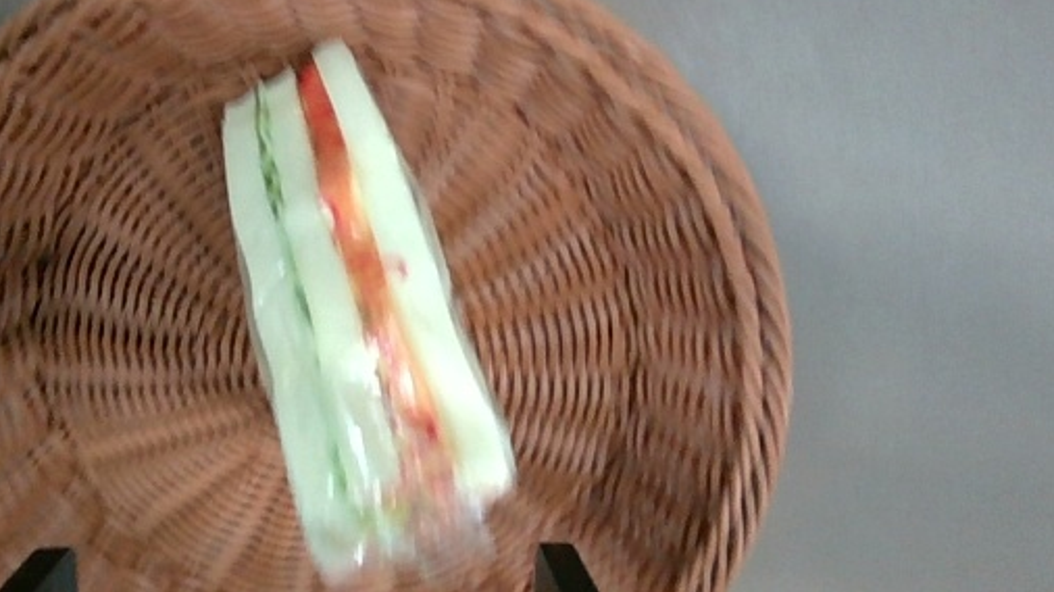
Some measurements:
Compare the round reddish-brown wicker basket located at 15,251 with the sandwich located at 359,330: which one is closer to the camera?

the sandwich

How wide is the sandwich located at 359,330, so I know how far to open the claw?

5.1 cm

